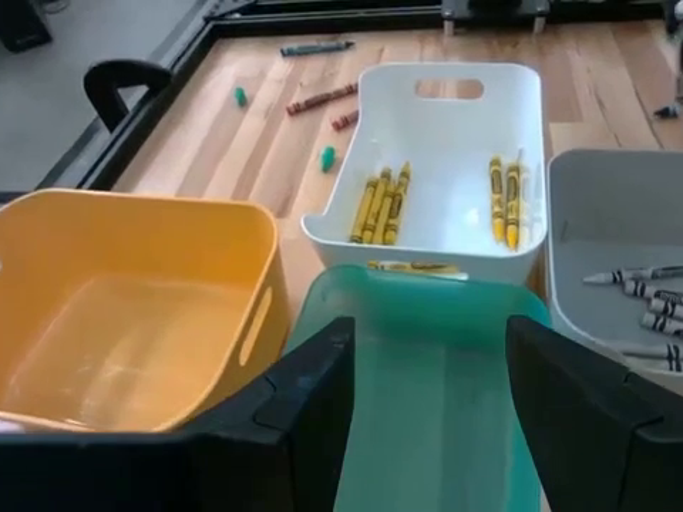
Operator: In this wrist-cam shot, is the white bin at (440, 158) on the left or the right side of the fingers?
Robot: right
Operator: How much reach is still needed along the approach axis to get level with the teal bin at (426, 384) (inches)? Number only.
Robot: 5.6
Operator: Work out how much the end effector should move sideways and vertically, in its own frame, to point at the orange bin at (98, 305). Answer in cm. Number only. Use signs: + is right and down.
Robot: -22.9, 9.2
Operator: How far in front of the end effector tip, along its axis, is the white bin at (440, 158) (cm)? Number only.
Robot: 31.7
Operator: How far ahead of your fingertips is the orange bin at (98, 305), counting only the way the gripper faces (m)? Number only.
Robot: 0.210
